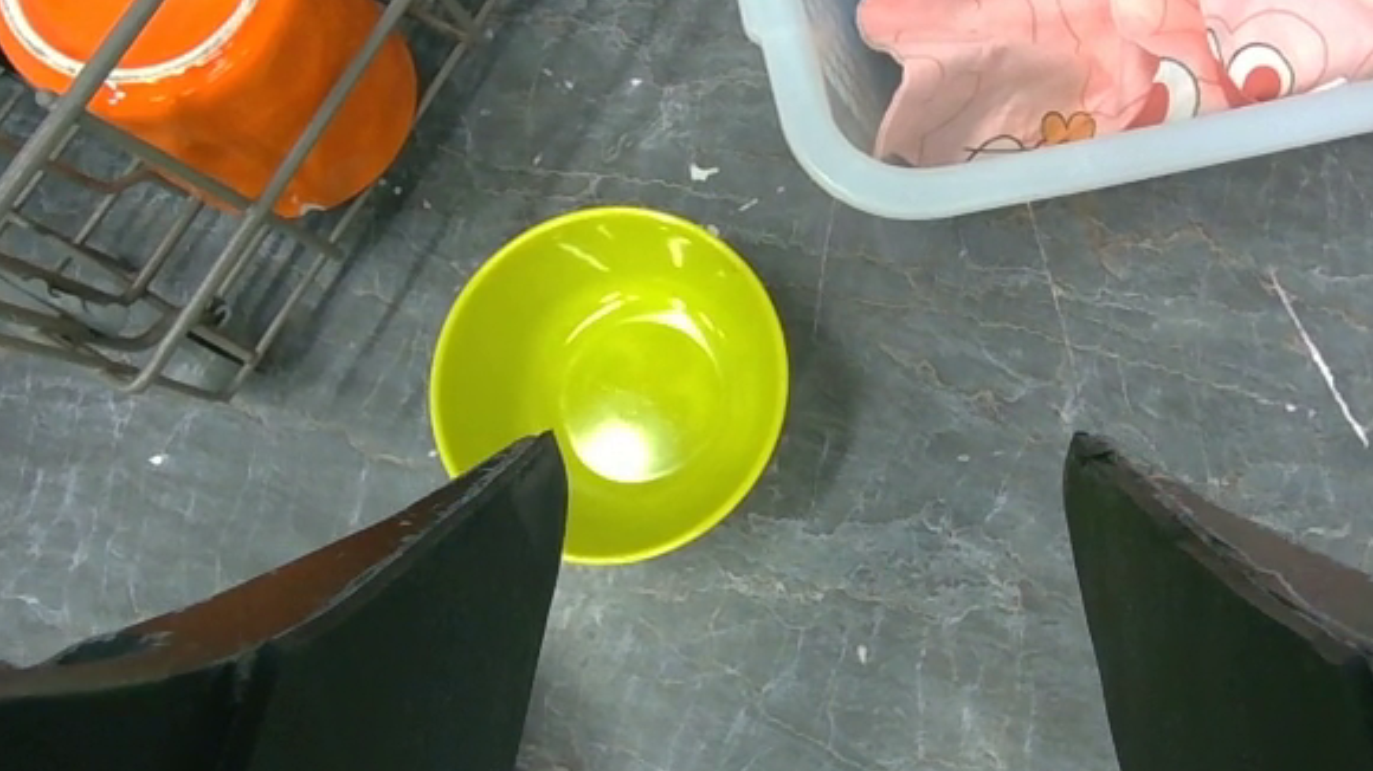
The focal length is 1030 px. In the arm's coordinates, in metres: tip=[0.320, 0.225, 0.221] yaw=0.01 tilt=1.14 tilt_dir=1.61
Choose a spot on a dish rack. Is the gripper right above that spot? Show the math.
Dish rack: at (43, 232)
Spot straight below the gripper: (854, 541)
Offset right in the image ~ -0.310 m
Offset up in the image ~ 0.115 m
Image right, in the arm's axes = (cos(yaw), sin(yaw)) = (cos(0.01), sin(0.01)) = (1.000, 0.010)
Image up, in the arm's axes = (-sin(yaw), cos(yaw)) = (-0.010, 1.000)
Move = offset right * image right + offset up * image up = -0.310 * (1.000, 0.010) + 0.115 * (-0.010, 1.000) = (-0.311, 0.112) m
Target = tip + move = (0.320, 0.225) + (-0.311, 0.112) = (0.009, 0.337) m
Length of the move = sqrt((-0.311)**2 + 0.112**2) = 0.331 m
Lined up (within 0.02 m)? 0.331 >= 0.02, so no
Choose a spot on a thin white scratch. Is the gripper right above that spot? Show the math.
Thin white scratch: at (1312, 351)
Spot straight below the gripper: (854, 541)
Offset right in the image ~ 0.162 m
Offset up in the image ~ 0.064 m
Image right, in the arm's axes = (cos(yaw), sin(yaw)) = (cos(0.01), sin(0.01)) = (1.000, 0.010)
Image up, in the arm's axes = (-sin(yaw), cos(yaw)) = (-0.010, 1.000)
Move = offset right * image right + offset up * image up = 0.162 * (1.000, 0.010) + 0.064 * (-0.010, 1.000) = (0.161, 0.066) m
Target = tip + move = (0.320, 0.225) + (0.161, 0.066) = (0.481, 0.291) m
Length of the move = sqrt(0.161**2 + 0.066**2) = 0.174 m
Lined up (within 0.02 m)? 0.174 >= 0.02, so no
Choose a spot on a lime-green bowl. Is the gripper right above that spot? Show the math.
Lime-green bowl: at (609, 339)
Spot straight below the gripper: (854, 541)
Offset right in the image ~ -0.086 m
Offset up in the image ~ 0.070 m
Image right, in the arm's axes = (cos(yaw), sin(yaw)) = (cos(0.01), sin(0.01)) = (1.000, 0.010)
Image up, in the arm's axes = (-sin(yaw), cos(yaw)) = (-0.010, 1.000)
Move = offset right * image right + offset up * image up = -0.086 * (1.000, 0.010) + 0.070 * (-0.010, 1.000) = (-0.087, 0.069) m
Target = tip + move = (0.320, 0.225) + (-0.087, 0.069) = (0.233, 0.294) m
Length of the move = sqrt((-0.087)**2 + 0.069**2) = 0.111 m
Lined up (within 0.02 m)? 0.111 >= 0.02, so no
